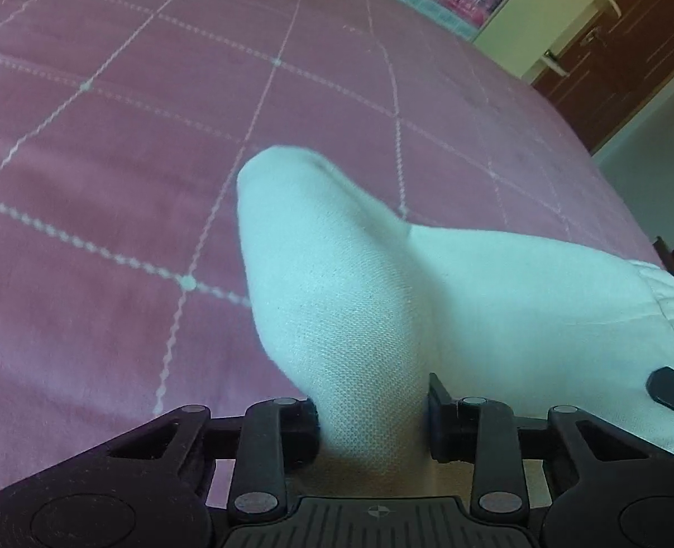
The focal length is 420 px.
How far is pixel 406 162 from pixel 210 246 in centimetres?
25.3

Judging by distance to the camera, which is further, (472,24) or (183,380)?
(472,24)

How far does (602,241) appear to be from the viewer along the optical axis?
62.6cm

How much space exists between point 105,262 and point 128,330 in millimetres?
42

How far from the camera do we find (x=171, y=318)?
204 mm

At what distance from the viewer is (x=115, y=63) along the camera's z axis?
0.972 ft

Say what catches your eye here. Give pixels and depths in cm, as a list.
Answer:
- brown door [641, 36]: 177.9 cm
- pink bedspread [100, 147]: 24.3 cm
- white pants [357, 287]: 14.5 cm

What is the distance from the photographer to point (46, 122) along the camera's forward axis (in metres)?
0.229

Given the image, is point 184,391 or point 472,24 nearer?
point 184,391

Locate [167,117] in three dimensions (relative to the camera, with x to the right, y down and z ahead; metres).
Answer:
(-0.132, -0.120, 0.291)

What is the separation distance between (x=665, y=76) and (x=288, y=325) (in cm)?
315.9

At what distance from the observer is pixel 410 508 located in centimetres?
6.0

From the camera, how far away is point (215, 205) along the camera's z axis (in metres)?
0.264

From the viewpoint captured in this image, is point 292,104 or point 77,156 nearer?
point 77,156

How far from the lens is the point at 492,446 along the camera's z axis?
78mm

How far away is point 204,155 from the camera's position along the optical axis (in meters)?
0.286

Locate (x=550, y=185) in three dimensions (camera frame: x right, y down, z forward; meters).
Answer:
(0.359, -0.154, 0.640)

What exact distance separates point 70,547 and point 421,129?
511mm
